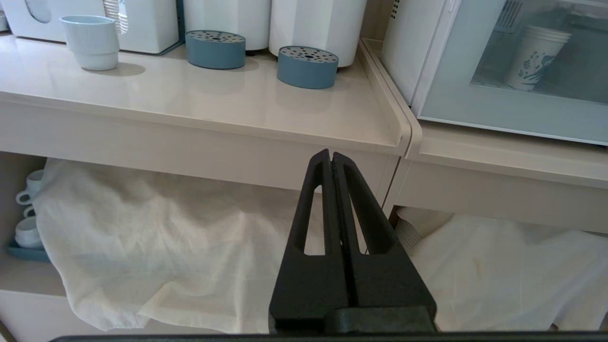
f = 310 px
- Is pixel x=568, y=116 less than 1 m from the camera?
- yes
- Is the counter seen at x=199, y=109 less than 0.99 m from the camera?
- yes
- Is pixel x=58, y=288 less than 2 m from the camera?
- yes
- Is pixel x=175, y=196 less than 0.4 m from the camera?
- no
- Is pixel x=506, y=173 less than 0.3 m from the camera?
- no
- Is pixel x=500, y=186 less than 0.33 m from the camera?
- no
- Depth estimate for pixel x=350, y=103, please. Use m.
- ~0.551 m
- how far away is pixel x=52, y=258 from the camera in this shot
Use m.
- ~0.687 m
